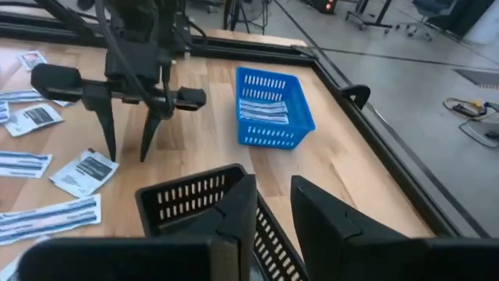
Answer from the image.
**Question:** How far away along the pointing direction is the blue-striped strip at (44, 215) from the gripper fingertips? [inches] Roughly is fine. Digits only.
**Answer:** 5

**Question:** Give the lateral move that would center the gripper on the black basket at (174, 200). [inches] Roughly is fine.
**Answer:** 3 left

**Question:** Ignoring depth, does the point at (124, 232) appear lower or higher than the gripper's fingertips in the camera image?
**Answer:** lower

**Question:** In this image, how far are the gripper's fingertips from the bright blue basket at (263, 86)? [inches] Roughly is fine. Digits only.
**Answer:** 15

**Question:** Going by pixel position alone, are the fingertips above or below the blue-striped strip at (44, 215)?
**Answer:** above

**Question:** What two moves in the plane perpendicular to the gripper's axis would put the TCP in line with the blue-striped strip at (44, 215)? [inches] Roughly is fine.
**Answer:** 9 left; 4 down

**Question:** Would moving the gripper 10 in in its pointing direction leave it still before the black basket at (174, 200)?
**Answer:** no

